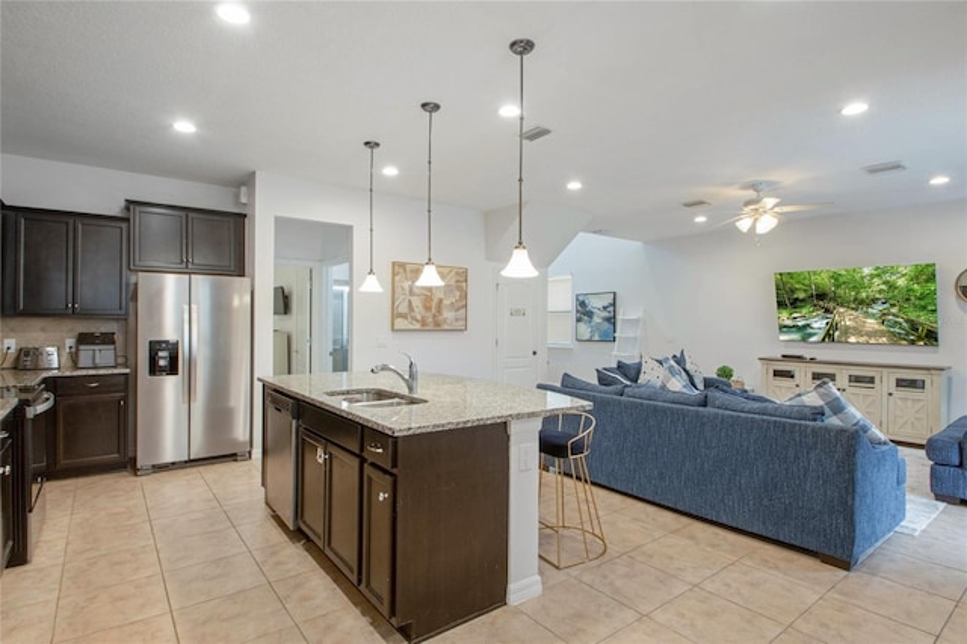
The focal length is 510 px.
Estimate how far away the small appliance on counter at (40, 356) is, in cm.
436.9
